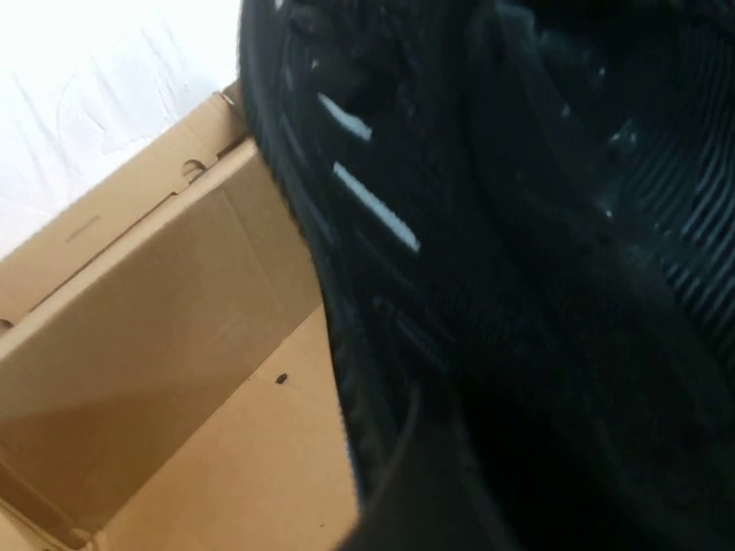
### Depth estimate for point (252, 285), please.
Approx. 40 cm

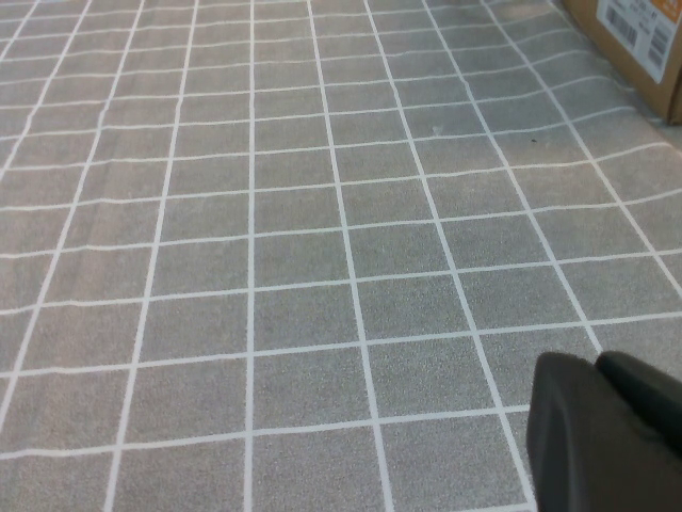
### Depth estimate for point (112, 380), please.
Approx. 28 cm

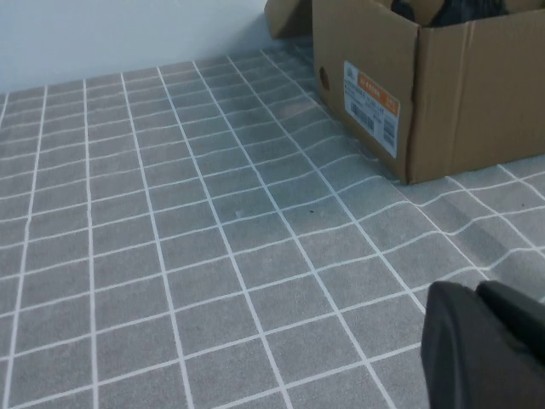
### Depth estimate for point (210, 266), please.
Approx. 37 cm

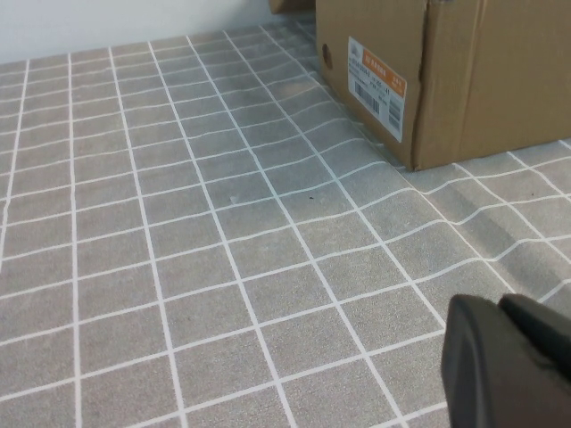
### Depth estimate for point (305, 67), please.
Approx. 60 cm

